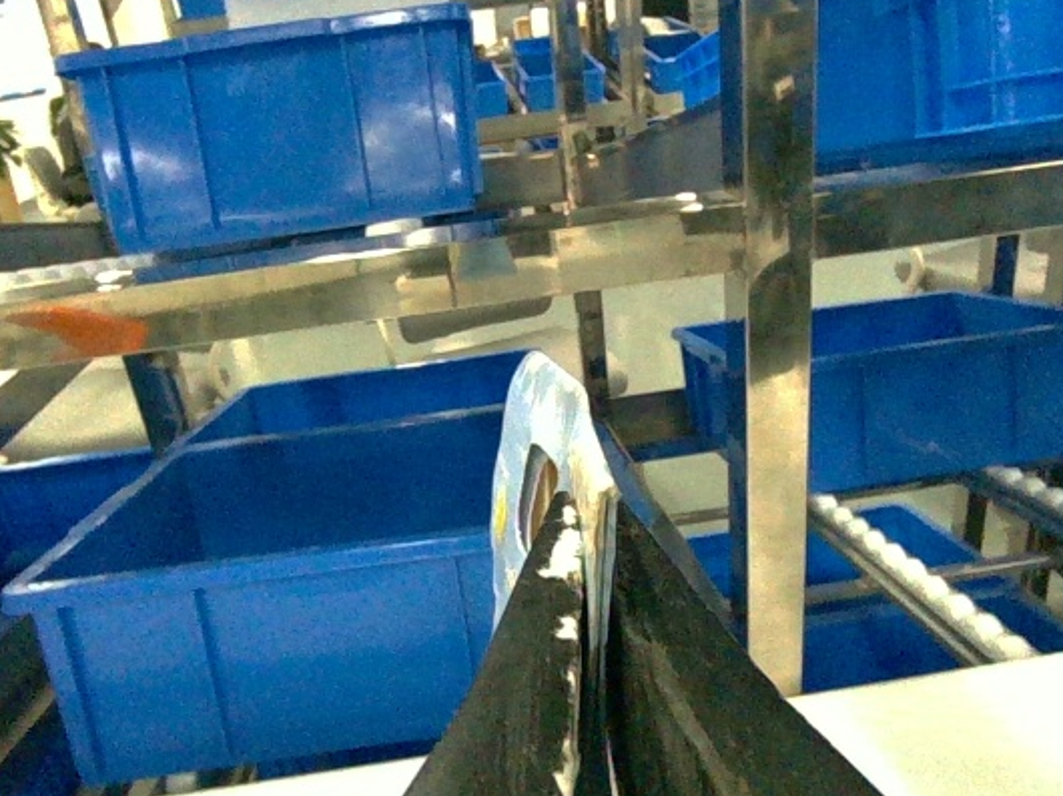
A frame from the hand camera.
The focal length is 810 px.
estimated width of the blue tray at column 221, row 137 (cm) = 17.1
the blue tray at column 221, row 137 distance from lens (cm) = 69.1
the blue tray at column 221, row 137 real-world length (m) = 0.326
